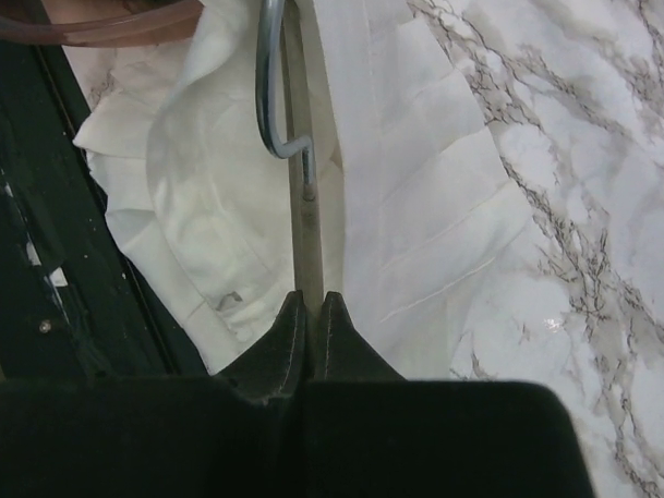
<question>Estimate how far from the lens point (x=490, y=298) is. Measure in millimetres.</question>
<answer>366</answer>
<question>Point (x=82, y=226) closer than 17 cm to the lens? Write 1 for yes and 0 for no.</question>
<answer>0</answer>
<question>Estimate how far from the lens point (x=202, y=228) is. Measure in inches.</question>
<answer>10.2</answer>
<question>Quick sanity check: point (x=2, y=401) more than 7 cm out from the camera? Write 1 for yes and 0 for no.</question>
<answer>0</answer>
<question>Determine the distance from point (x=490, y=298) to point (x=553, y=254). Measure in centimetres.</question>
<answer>6.9</answer>
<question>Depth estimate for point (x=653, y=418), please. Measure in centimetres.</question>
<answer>35.9</answer>
